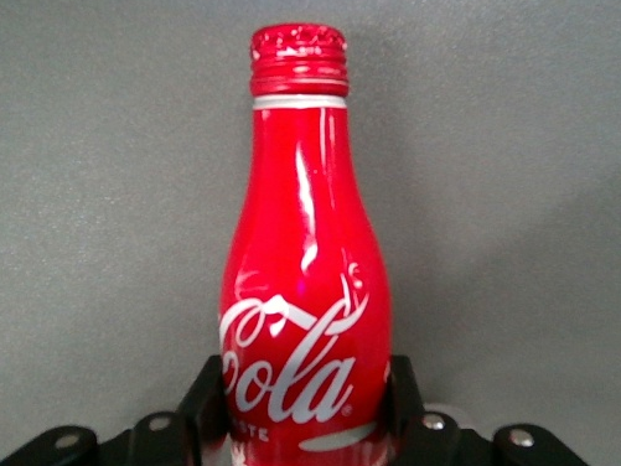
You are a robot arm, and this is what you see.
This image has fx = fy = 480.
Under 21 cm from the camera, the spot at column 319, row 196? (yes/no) yes
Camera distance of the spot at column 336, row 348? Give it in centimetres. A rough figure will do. 12 cm, roughly.
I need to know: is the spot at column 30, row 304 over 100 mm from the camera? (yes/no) yes
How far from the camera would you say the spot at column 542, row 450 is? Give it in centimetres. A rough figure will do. The camera is 9 cm from the spot at column 542, row 450.
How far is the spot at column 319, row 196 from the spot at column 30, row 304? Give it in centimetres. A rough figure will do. Best guess: 13 cm.
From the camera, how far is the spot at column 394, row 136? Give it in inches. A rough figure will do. Around 6 in.
